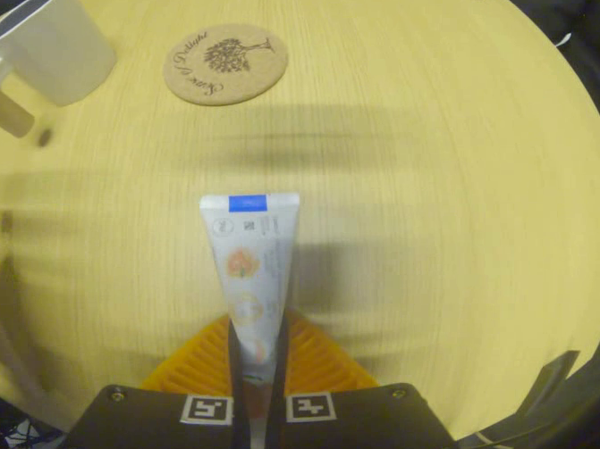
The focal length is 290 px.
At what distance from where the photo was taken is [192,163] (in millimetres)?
162

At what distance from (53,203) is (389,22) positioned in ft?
1.050

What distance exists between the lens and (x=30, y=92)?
0.161m

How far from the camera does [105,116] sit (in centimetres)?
16.3

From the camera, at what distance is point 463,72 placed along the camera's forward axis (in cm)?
19.0

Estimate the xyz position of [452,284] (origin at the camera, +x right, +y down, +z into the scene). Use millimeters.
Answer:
(96, 41, 162)

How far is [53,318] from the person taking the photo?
0.137 metres

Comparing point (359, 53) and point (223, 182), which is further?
point (359, 53)

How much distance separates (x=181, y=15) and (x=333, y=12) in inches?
5.37

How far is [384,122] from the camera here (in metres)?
0.175

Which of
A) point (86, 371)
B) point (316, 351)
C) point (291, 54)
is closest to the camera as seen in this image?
point (316, 351)

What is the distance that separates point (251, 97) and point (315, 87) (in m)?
0.043

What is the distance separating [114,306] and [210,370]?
92mm

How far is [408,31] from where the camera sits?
7.68 inches

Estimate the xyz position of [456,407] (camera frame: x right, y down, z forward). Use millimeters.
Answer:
(123, 147, 150)

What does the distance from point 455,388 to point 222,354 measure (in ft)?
0.542

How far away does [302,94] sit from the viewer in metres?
0.175

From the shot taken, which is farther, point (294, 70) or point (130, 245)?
point (294, 70)

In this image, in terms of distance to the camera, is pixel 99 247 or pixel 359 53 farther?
pixel 359 53

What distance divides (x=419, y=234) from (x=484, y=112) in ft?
0.434

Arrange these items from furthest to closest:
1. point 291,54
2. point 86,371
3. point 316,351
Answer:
point 291,54 > point 86,371 > point 316,351

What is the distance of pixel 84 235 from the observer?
149 millimetres

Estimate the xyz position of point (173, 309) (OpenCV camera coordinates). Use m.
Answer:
(-0.069, 0.055, 0.148)
